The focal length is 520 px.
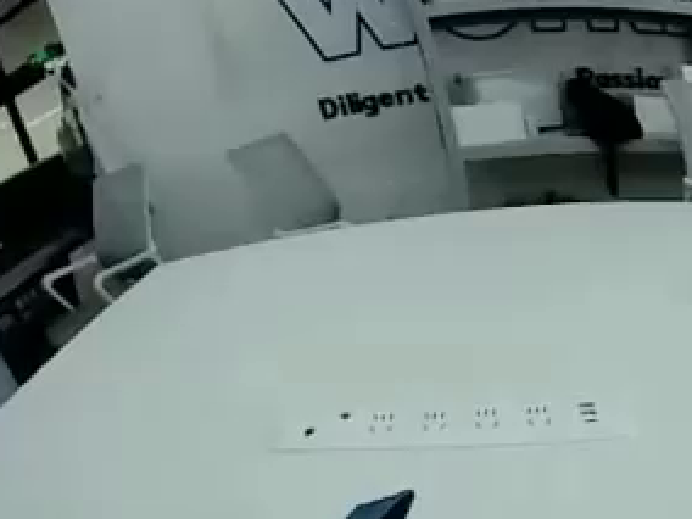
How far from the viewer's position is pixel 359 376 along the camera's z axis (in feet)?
1.55

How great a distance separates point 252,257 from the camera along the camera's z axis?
3.042 feet

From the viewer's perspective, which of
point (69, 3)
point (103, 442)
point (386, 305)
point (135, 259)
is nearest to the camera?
point (103, 442)

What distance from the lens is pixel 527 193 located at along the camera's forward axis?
224.3 centimetres

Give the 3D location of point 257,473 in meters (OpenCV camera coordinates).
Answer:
(-0.066, 0.164, 0.365)

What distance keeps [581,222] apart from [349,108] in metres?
1.86

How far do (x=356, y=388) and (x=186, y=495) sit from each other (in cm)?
18.0

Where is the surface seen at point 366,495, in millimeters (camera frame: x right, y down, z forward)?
(18, 158, 322)

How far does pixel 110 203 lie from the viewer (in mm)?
1997

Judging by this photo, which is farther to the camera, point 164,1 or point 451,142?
point 164,1

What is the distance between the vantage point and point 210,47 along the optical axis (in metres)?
2.34

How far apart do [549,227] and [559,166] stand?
1.50 m

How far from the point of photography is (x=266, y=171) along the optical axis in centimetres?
186.4

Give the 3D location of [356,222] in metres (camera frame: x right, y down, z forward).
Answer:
(0.060, -0.188, 2.637)

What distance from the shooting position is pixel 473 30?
2.27 meters

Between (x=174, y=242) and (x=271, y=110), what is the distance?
836 millimetres

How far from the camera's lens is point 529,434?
35.2 cm

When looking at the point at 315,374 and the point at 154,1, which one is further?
the point at 154,1

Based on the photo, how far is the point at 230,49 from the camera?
7.852 ft

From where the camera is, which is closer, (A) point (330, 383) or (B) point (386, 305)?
(A) point (330, 383)

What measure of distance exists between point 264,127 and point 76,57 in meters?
1.03

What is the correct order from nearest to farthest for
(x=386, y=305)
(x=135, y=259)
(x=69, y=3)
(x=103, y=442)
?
1. (x=103, y=442)
2. (x=386, y=305)
3. (x=135, y=259)
4. (x=69, y=3)

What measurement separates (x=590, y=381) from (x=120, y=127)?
8.051 ft
